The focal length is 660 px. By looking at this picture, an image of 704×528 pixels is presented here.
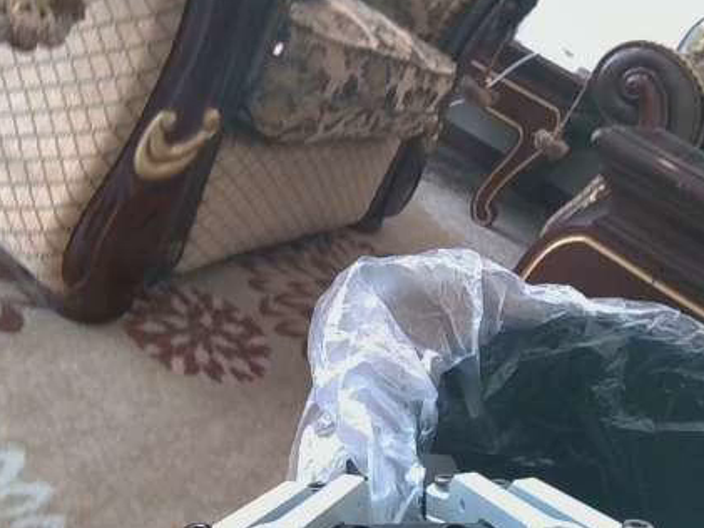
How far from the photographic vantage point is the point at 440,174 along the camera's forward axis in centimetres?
232.8

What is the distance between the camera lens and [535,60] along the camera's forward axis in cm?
183.1

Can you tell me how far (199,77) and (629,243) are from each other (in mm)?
480

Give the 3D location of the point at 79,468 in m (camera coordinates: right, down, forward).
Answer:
(-0.274, 0.206, 0.648)

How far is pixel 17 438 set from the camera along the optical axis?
25.47 inches

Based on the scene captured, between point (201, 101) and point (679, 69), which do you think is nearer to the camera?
point (201, 101)

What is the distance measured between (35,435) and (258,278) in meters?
0.524

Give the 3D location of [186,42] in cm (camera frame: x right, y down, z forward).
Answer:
(-17.2, -22.9, 70.7)

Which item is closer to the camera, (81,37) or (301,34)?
(81,37)

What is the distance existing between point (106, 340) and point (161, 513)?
0.270 meters

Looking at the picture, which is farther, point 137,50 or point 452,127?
point 452,127

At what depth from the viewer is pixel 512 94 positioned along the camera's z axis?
187.8 cm

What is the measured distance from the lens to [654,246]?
0.620m

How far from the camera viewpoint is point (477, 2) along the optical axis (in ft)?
4.112

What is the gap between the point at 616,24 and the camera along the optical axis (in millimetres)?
2456

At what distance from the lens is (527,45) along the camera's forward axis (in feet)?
6.082

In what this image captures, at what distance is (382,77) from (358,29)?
0.075 m

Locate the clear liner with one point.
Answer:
(392, 343)
